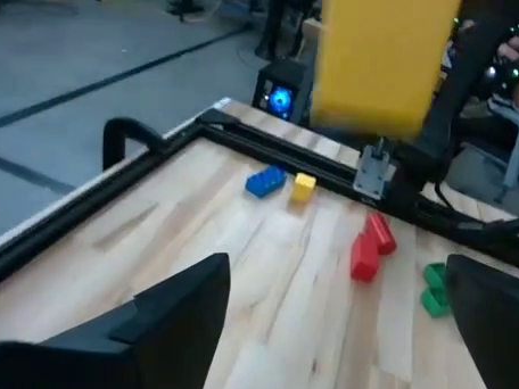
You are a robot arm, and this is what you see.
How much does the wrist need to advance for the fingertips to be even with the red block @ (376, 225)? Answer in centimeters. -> 41.0 centimeters
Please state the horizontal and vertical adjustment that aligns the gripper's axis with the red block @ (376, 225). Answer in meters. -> 0.090 meters to the right, 0.156 meters down
